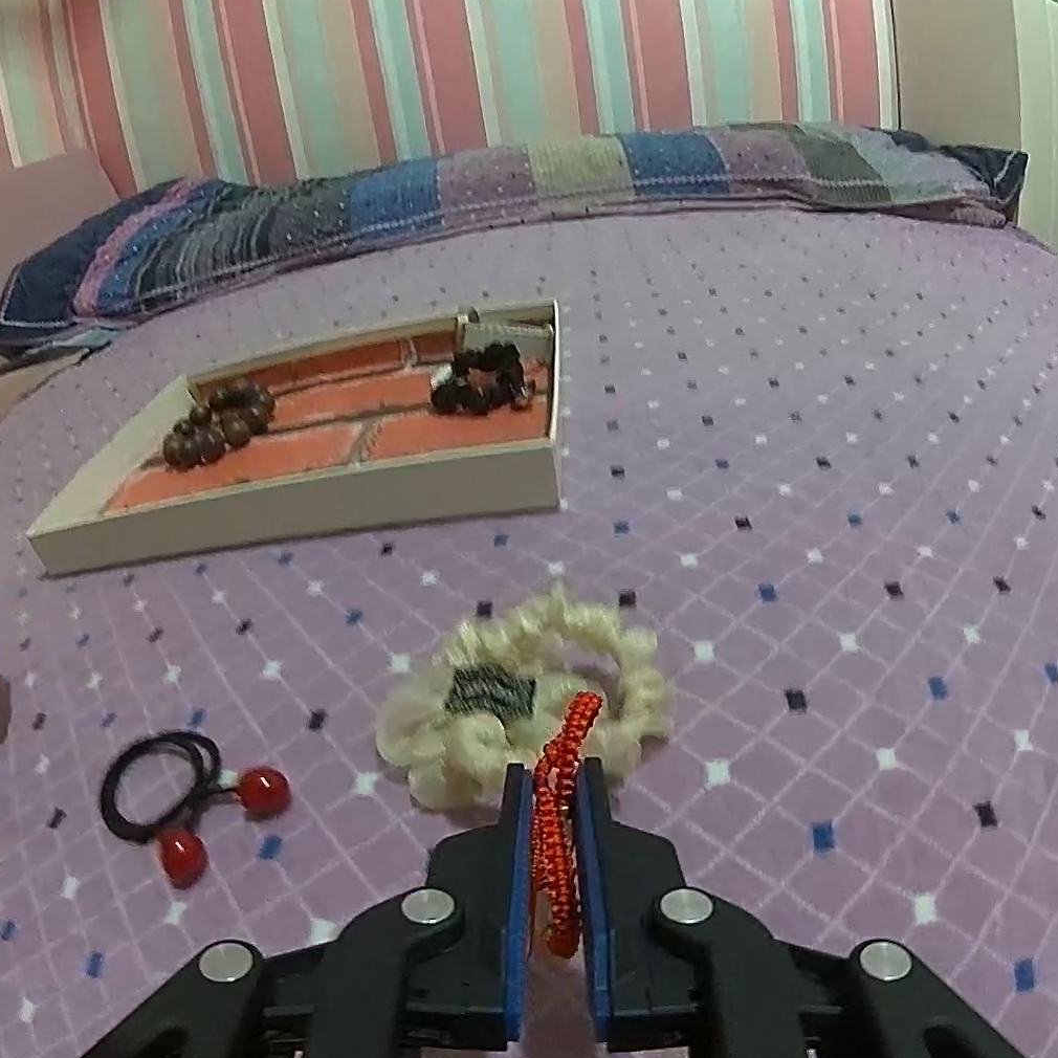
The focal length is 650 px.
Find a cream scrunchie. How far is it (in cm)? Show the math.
Pixel: (524, 700)
Edge pixels: (377, 720), (658, 671)
Size in the image = √((658 − 377)² + (720 − 671)²) = 285 px
Real size ≈ 8.7 cm
Depth = focal length × real size / size in the image = 650 × 8.7 / 285 = 19.8 cm
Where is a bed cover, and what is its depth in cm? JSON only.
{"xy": [859, 543], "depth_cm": 25.0}
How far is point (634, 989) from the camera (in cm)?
6.2
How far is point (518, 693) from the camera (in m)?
0.192
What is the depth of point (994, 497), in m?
0.262
